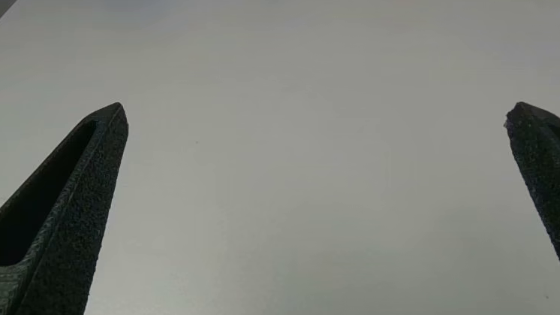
<question>Would you say the point at (237, 244) sits under 60 cm away from the camera?</question>
<answer>Yes</answer>
<question>The point at (230, 195) vs the point at (215, 20), which is nearer the lens?</question>
<answer>The point at (230, 195)</answer>
<question>From where the camera stands, is the point at (374, 198) or the point at (40, 76) closer?</question>
<answer>The point at (374, 198)</answer>
<question>Estimate the distance between the camera and the point at (165, 79). Report lengths in cm. Round it.</question>
<answer>~38 cm</answer>
<question>What's the camera's distance to the point at (507, 265) (cm)? Round it.</question>
<answer>~24 cm</answer>
<question>How much is the distance from the point at (40, 76) to the point at (374, 198) (cm)? Round it.</question>
<answer>~29 cm</answer>
<question>What is the direct line distance between the point at (230, 195) and the point at (165, 79) (cm)? Round it.</question>
<answer>~14 cm</answer>
